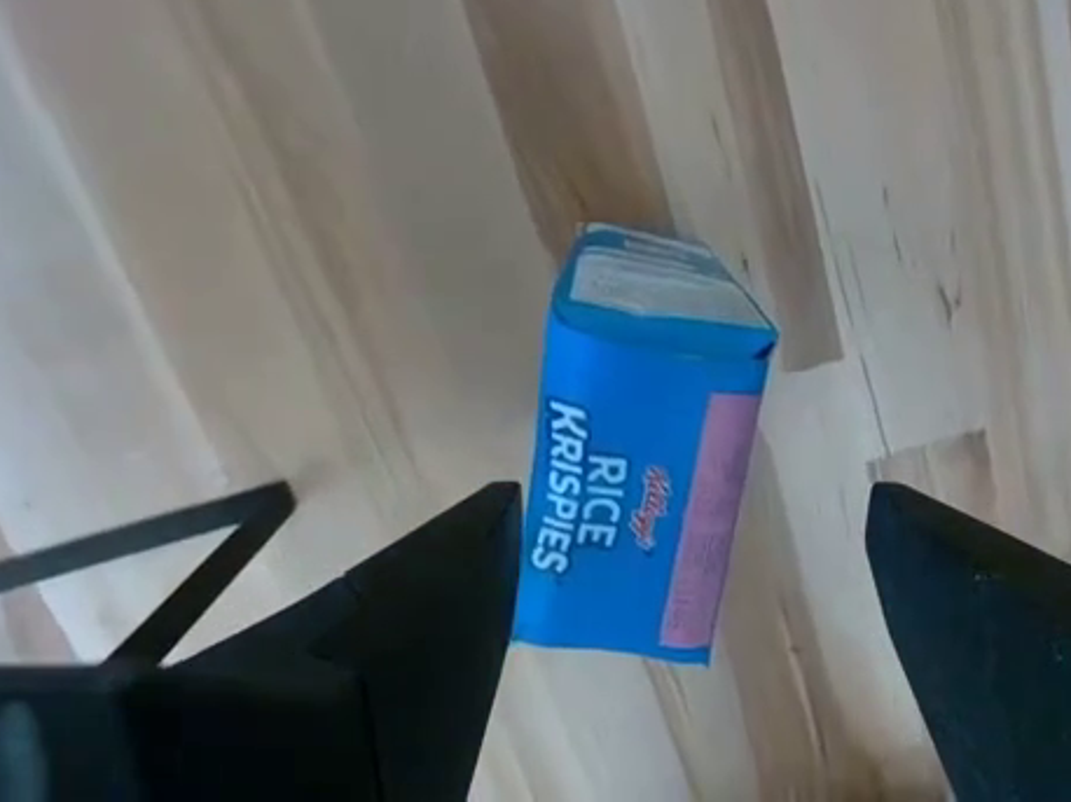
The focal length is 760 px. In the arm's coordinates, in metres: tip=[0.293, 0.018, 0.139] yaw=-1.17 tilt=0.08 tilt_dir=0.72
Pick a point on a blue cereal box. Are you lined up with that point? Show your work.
Blue cereal box: at (660, 344)
Where the gripper would land: (697, 454)
Gap right in the image ≈ -0.007 m
Gap up in the image ≈ 0.020 m
Image right, in the arm's axes = (cos(yaw), sin(yaw)) = (cos(-1.17), sin(-1.17)) = (0.390, -0.921)
Image up, in the arm's axes = (-sin(yaw), cos(yaw)) = (0.921, 0.390)
Move = gap right * image right + gap up * image up = -0.007 * (0.390, -0.921) + 0.020 * (0.921, 0.390) = (0.016, 0.014) m
Target = tip + move = (0.293, 0.018) + (0.016, 0.014) = (0.309, 0.032) m
Length of the move = sqrt(0.016^2 + 0.014^2) = 0.021 m
Lined up (within 0.02 m)? 0.021 >= 0.02, so no
